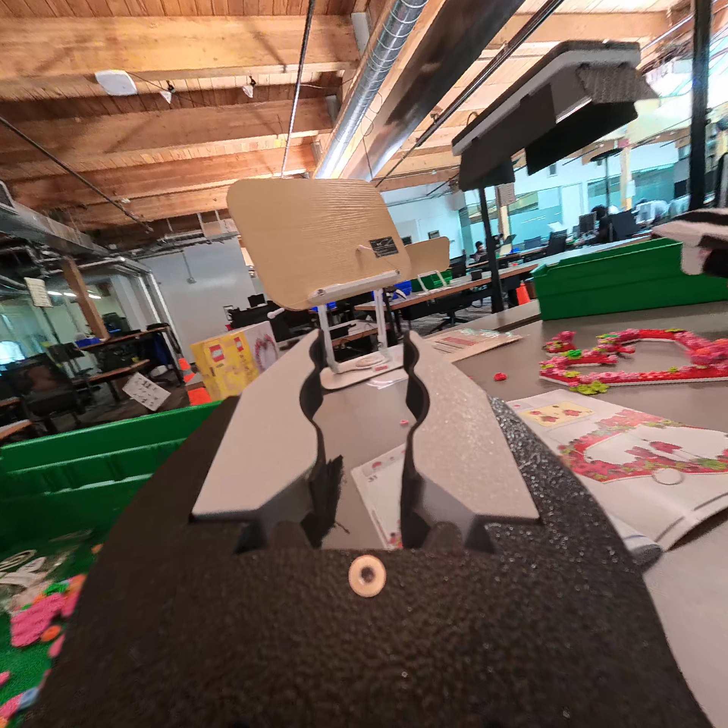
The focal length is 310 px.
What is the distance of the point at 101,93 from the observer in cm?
299.9

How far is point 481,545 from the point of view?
0.06 metres

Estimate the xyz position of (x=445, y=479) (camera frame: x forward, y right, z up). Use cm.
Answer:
(6.9, 1.9, -2.6)

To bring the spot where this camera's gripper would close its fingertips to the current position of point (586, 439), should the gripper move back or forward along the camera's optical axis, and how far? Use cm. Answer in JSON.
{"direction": "forward", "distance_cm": 8.8}

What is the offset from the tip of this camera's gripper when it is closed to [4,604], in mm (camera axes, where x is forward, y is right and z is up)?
(59, -249, -182)

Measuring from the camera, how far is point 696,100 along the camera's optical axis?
1.11m

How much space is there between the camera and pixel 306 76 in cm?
364.2

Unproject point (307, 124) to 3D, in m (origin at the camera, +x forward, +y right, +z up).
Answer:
(4.120, -0.760, 3.235)

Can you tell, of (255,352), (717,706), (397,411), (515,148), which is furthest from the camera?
(515,148)

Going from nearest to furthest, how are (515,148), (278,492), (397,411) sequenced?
(278,492) → (397,411) → (515,148)

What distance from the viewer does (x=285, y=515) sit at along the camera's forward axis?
2.64 inches

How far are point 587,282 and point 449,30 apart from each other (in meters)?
3.18

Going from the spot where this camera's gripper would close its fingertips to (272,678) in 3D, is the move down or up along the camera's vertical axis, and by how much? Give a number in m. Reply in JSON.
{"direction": "down", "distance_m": 0.056}

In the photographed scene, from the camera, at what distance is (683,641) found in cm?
12.1

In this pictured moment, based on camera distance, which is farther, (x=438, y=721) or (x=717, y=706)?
(x=717, y=706)

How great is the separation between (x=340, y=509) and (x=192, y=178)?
616.0 cm

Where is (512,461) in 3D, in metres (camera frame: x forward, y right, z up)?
(0.073, 0.036, -0.023)

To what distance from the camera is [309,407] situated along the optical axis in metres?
0.10

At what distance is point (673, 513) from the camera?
16.6 centimetres

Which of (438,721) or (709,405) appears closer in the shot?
(438,721)

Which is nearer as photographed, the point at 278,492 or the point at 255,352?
the point at 278,492

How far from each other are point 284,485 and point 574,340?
53.8 centimetres

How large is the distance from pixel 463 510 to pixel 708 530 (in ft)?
0.63

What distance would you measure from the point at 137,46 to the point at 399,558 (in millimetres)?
4087

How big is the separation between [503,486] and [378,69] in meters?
3.63

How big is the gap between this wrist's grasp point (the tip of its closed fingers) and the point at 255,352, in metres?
0.39

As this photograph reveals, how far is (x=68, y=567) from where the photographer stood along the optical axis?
247mm
